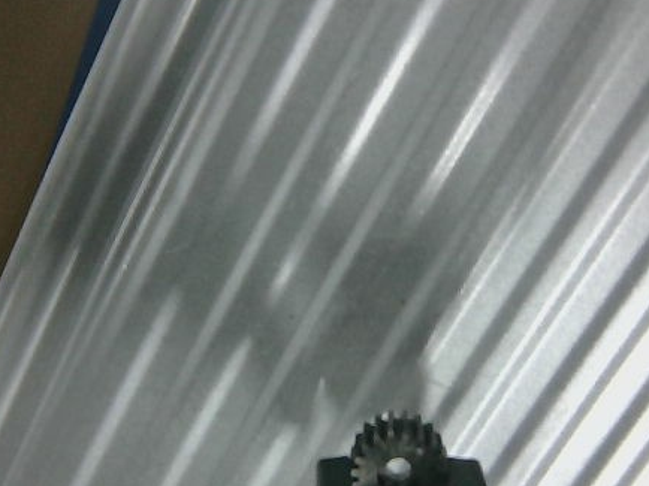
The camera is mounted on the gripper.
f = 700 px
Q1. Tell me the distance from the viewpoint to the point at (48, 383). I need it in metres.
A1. Approximately 0.172 m.

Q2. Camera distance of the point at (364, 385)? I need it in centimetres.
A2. It's 16.8 cm away.

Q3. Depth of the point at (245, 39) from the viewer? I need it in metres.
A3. The depth is 0.151 m.

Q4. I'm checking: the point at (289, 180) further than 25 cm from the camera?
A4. No

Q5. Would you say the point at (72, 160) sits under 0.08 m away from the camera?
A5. No

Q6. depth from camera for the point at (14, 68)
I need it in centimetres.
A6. Its depth is about 15.7 cm.

